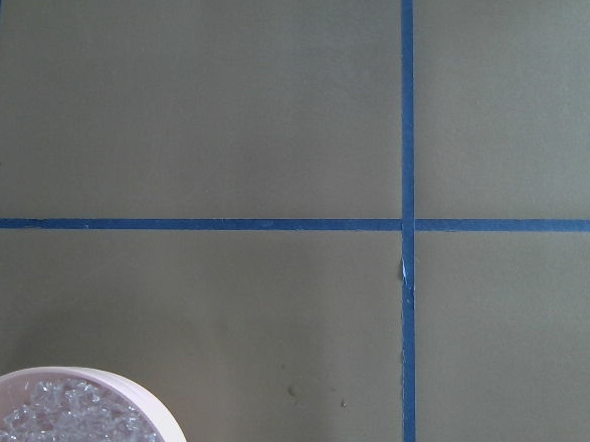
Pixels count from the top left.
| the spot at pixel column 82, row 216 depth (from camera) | 43cm |
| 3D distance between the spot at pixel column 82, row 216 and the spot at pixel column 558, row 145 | 43cm |
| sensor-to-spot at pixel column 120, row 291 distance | 42cm |
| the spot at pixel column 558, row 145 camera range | 39cm |
